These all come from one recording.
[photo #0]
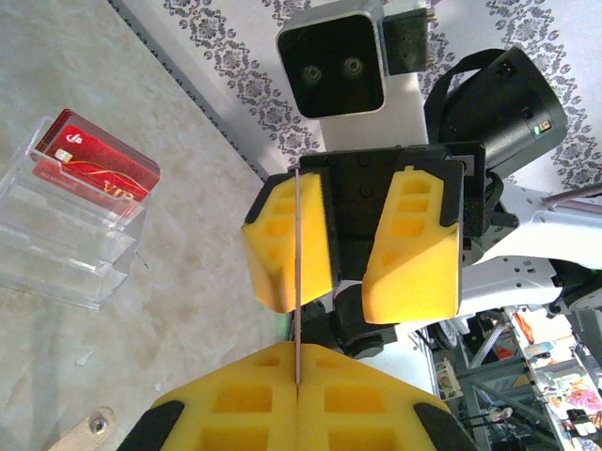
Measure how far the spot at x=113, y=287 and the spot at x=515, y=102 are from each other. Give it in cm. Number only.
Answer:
34.7
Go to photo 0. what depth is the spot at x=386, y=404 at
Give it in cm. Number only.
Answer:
6.5
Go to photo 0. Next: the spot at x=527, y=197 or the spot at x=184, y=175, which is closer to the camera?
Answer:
spot at x=527, y=197
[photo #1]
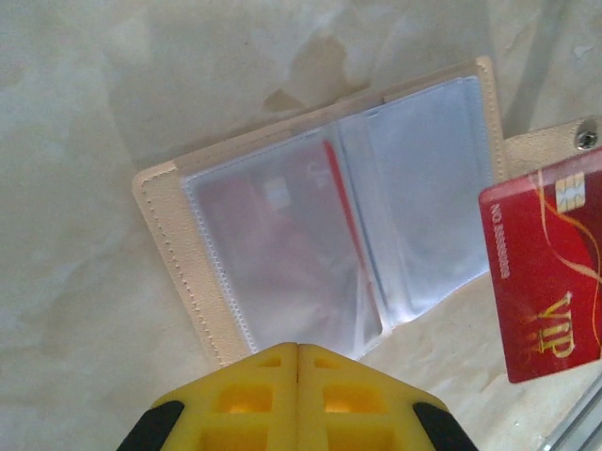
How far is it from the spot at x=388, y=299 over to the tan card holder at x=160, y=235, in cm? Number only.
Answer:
9.9
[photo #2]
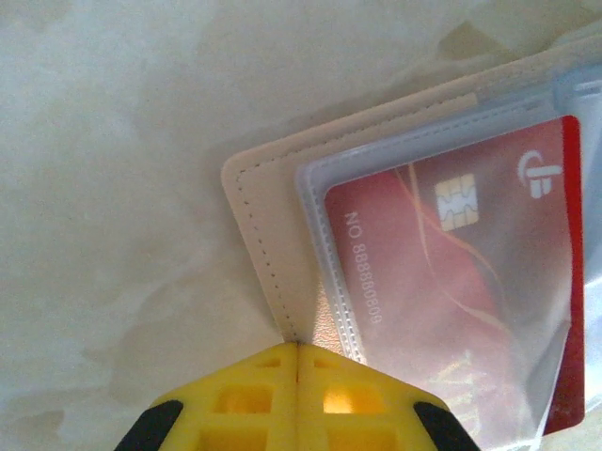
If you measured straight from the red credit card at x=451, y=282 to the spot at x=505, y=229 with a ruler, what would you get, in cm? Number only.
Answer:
1.6
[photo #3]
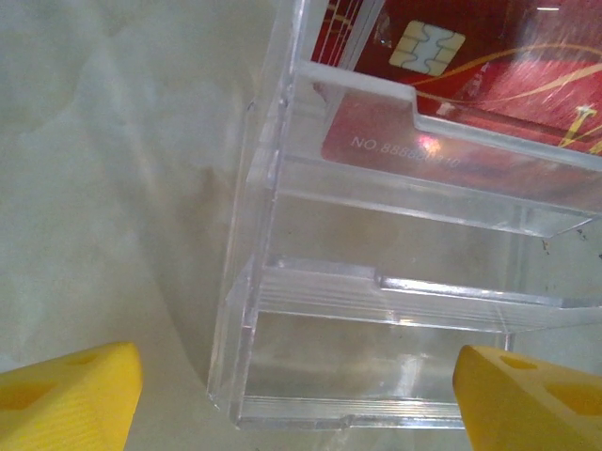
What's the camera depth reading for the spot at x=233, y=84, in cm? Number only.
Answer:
11.5
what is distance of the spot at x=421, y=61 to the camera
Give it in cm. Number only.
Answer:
6.7
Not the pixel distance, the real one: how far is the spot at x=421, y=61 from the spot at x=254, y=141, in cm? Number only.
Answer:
6.1
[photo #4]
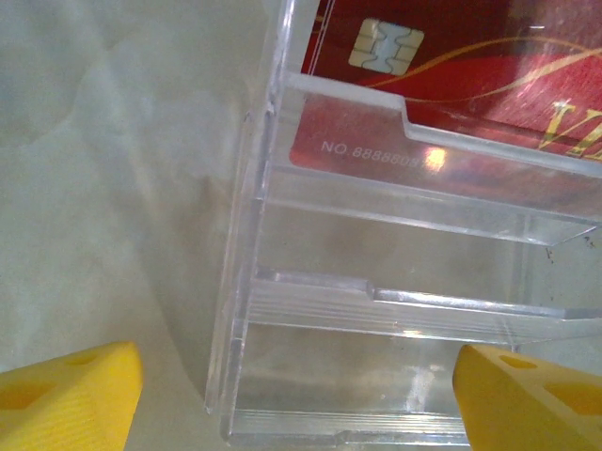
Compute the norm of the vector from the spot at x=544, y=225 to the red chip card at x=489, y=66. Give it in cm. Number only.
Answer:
9.2
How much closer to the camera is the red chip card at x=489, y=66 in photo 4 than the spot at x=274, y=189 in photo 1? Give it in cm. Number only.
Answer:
7.5
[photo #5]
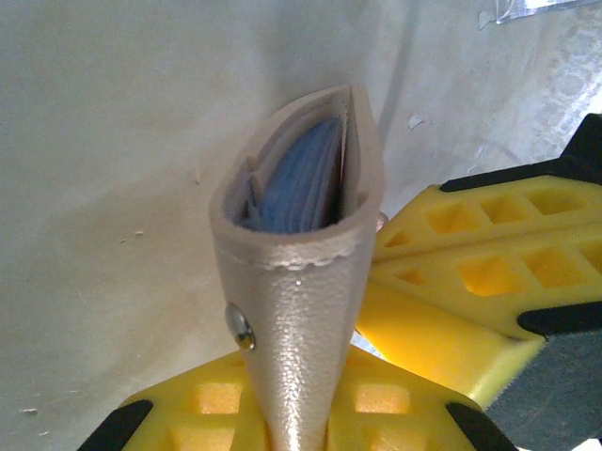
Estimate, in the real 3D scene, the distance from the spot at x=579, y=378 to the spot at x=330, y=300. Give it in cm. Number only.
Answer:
6.1
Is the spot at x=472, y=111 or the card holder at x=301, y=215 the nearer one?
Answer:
card holder at x=301, y=215
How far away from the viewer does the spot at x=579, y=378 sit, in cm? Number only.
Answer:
7.3
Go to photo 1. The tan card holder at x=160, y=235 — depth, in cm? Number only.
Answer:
12.7
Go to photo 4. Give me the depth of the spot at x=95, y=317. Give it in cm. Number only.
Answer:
10.7
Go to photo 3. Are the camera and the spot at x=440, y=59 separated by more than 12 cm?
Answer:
no
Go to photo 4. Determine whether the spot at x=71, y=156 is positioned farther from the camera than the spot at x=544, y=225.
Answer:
no
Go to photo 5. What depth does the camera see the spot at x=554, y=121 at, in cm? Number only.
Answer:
30.0
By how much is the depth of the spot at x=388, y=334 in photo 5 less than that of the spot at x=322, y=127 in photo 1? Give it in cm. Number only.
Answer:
5.9
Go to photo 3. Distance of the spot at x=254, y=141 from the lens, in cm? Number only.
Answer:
11.7
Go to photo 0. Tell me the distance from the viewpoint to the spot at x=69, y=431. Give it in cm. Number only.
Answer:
26.3
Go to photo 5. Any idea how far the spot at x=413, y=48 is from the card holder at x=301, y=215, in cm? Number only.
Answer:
8.5
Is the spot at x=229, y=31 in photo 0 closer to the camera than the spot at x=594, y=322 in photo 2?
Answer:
no
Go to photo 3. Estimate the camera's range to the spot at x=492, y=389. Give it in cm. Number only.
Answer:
7.8
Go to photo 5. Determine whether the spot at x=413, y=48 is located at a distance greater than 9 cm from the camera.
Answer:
yes
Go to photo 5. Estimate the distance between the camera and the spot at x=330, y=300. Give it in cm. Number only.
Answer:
4.9
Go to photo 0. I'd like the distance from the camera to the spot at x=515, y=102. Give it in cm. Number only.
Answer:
20.7
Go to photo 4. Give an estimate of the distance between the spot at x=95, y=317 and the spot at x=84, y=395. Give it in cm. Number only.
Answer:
4.1
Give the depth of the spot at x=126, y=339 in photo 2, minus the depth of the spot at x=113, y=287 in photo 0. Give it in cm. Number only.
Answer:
-25.5
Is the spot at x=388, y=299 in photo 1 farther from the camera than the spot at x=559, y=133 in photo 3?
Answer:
yes
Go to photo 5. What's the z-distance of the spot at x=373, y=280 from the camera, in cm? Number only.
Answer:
8.2
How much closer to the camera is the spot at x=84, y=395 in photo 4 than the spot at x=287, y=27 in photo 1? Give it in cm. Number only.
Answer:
6.2
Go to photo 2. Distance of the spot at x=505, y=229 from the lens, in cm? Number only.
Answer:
7.9
